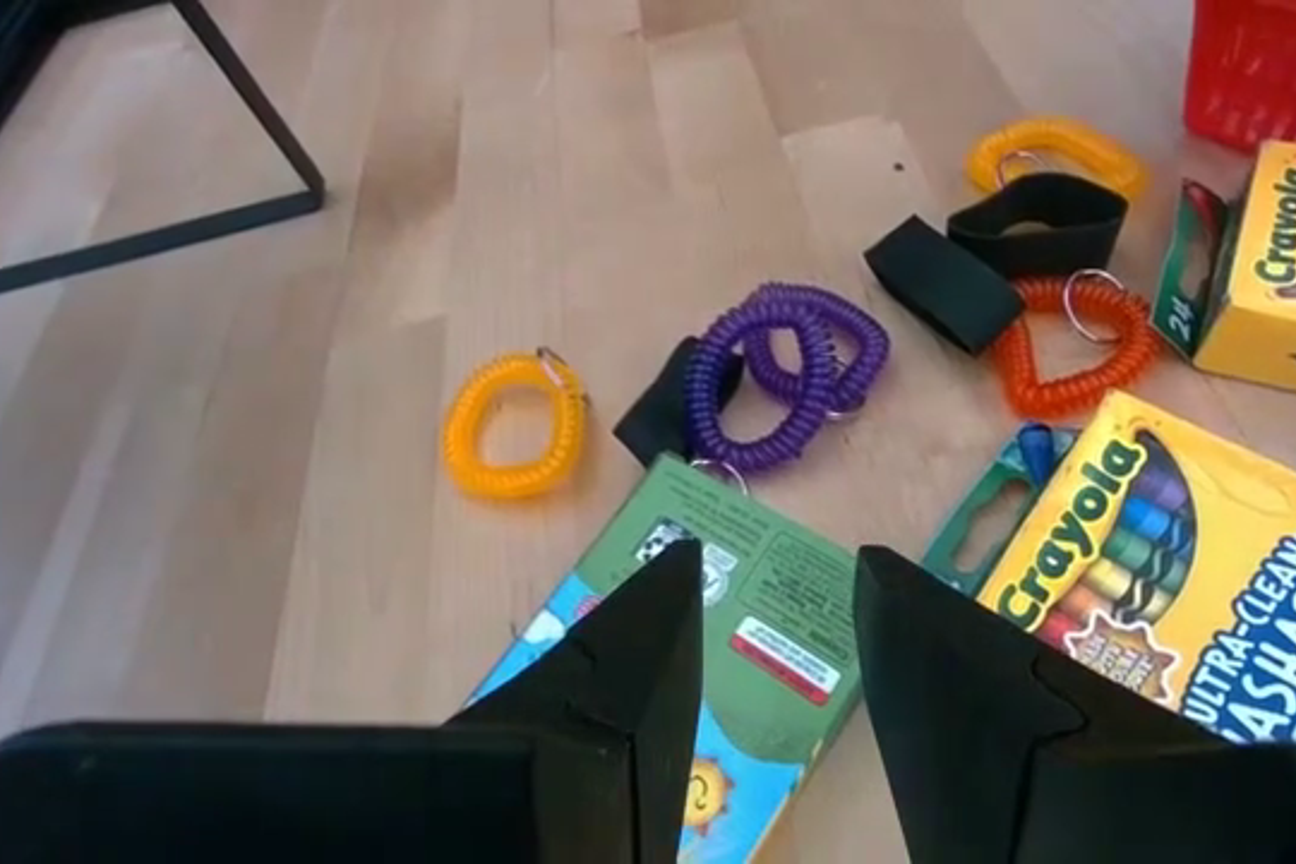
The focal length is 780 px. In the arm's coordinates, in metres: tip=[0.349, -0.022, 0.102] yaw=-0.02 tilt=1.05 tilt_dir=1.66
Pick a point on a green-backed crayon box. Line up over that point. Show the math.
Green-backed crayon box: pixel (730, 637)
Where the gripper would land: (813, 744)
Offset right in the picture ≈ -0.016 m
Offset up in the picture ≈ 0.025 m
Picture right, in the arm's axes = (cos(yaw), sin(yaw)) = (cos(-0.02), sin(-0.02)) = (1.000, -0.020)
Picture up, in the arm's axes = (-sin(yaw), cos(yaw)) = (0.020, 1.000)
Move = offset right × picture right + offset up × picture up = -0.016 × (1.000, -0.020) + 0.025 × (0.020, 1.000) = (-0.015, 0.025) m
Target = tip + move = (0.349, -0.022) + (-0.015, 0.025) = (0.334, 0.003) m
Length of the move = √((-0.015)² + 0.025²) = 0.029 m
Lined up already (within 0.02 m)? 0.029 ≥ 0.02, so no
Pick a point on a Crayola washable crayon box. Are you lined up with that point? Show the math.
Crayola washable crayon box: pixel (1225, 598)
Where the gripper would land: (813, 744)
Offset right in the picture ≈ 0.090 m
Offset up in the picture ≈ 0.023 m
Picture right, in the arm's axes = (cos(yaw), sin(yaw)) = (cos(-0.02), sin(-0.02)) = (1.000, -0.020)
Picture up, in the arm's axes = (-sin(yaw), cos(yaw)) = (0.020, 1.000)
Move = offset right × picture right + offset up × picture up = 0.090 × (1.000, -0.020) + 0.023 × (0.020, 1.000) = (0.090, 0.021) m
Target = tip + move = (0.349, -0.022) + (0.090, 0.021) = (0.439, -0.001) m
Length of the move = √(0.090² + 0.021²) = 0.092 m
Lined up (within 0.02 m)? 0.092 ≥ 0.02, so no
